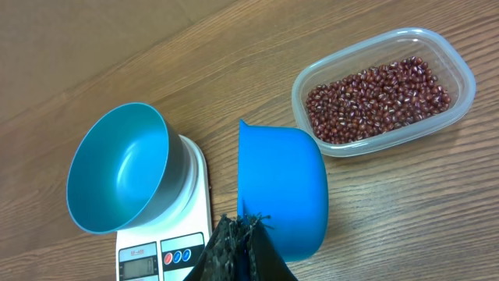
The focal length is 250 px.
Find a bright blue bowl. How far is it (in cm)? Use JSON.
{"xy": [130, 162], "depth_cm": 38.6}
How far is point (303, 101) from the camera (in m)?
0.297
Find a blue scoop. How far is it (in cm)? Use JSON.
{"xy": [279, 186], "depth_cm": 9.5}
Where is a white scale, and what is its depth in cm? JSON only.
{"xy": [160, 246], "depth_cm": 33.8}
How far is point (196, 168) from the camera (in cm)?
35.7
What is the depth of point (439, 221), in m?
0.250
